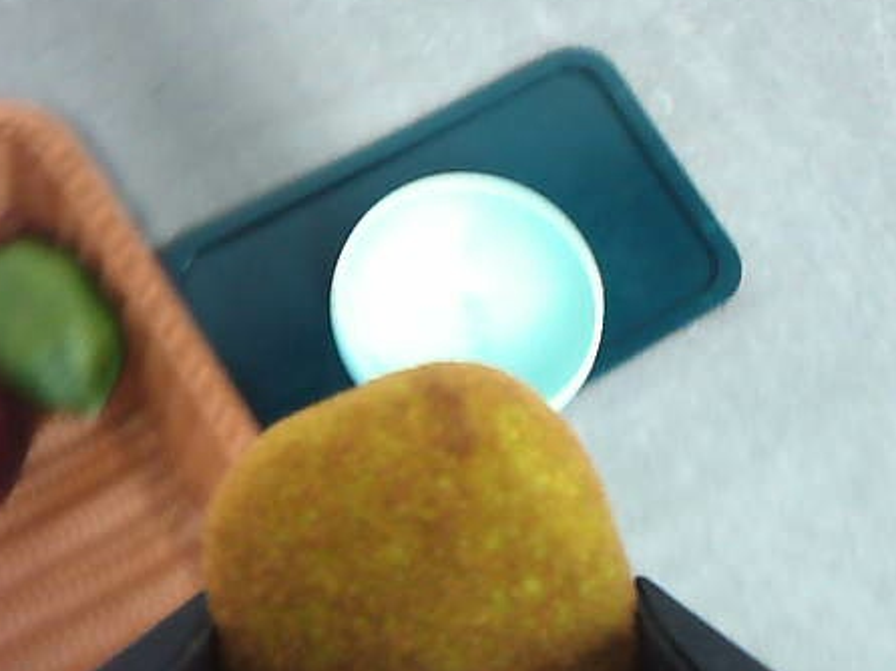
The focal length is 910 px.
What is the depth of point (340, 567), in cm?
9.8
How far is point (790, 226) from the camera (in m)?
0.496
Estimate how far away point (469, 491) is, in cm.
10.0
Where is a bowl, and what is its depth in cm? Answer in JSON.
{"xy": [463, 288], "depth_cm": 45.4}
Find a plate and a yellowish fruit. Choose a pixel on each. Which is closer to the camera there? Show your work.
Plate: at (659, 207), depth ≈ 48.7 cm
Yellowish fruit: at (430, 609), depth ≈ 9.6 cm
Compare the depths: 9.6 < 48.7
Closer: yellowish fruit
